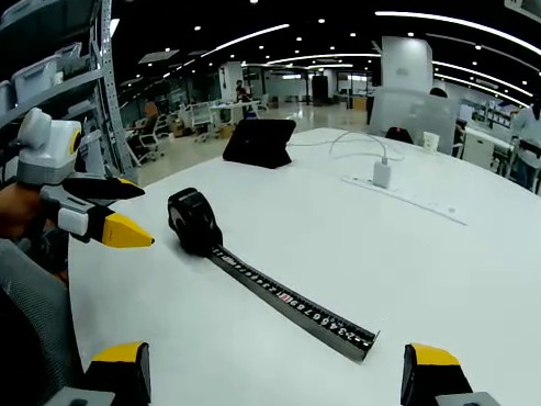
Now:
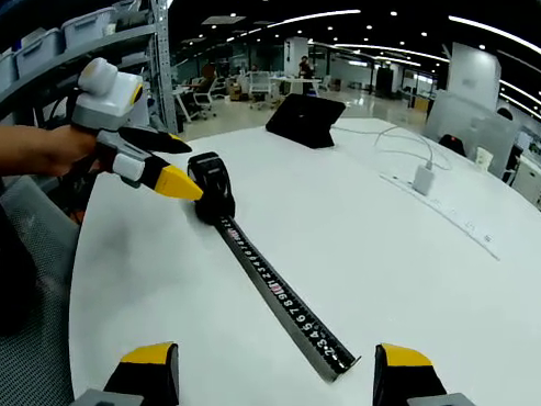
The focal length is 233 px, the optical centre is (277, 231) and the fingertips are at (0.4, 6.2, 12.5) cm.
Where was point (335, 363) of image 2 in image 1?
[359, 344]
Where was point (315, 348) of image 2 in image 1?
[338, 336]
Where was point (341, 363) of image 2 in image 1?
[365, 342]
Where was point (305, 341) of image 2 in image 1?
[327, 333]
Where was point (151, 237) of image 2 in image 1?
[147, 281]
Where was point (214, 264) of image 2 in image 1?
[218, 292]
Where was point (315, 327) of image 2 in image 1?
[332, 320]
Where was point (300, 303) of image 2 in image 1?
[311, 304]
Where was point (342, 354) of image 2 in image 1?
[363, 335]
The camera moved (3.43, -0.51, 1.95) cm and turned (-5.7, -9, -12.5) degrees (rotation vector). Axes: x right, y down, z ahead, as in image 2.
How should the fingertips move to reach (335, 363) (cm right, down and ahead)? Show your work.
Same point in image 1: (359, 344)
Lens distortion: large, but it has little effect on this depth
With the camera's turn undone = (359, 344) rotated by (5.7, 9, 12.5) degrees = (372, 341)
Disparity in x = 372 − 335 = 37 px
Pixels from centre = 372 − 277 = 95 px
Depth = (focal length × move right − pixels from centre × move ahead) ÷ disparity = (233 × 3.43 − 95 × 1.95) ÷ 37 = (799.19 − 185.25) ÷ 37 = 613.94 ÷ 37 = 16.6 cm
Right of the camera ≈ 4.8 cm
Down from the camera ≈ 10.9 cm
From the fingertips = (right, down, depth) − fingertips = (4.8, 10.9, 16.6) − (0.4, 6.2, 12.5) = (4.4, 4.7, 4.1) cm
Would closing now pinch that exact spot? no
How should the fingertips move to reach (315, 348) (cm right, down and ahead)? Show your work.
Same point in image 1: (338, 336)
Lens distortion: large, but it has little effect on this depth
With the camera's turn undone = (338, 336) rotated by (5.7, 9, 12.5) degrees = (353, 328)
Disparity in x = 353 − 315 = 38 px
Pixels from centre = 353 − 277 = 76 px
Depth = (focal length × move right − pixels from centre × move ahead) ÷ disparity = (233 × 3.43 − 76 × 1.95) ÷ 38 = (799.19 − 148.2) ÷ 38 = 650.99 ÷ 38 = 17.1 cm
Right of the camera ≈ 3.1 cm
Down from the camera ≈ 9.5 cm
From the fingertips = (right, down, depth) − fingertips = (3.1, 9.5, 17.1) − (0.4, 6.2, 12.5) = (2.7, 3.3, 4.6) cm
Would closing now pinch that exact spot? no
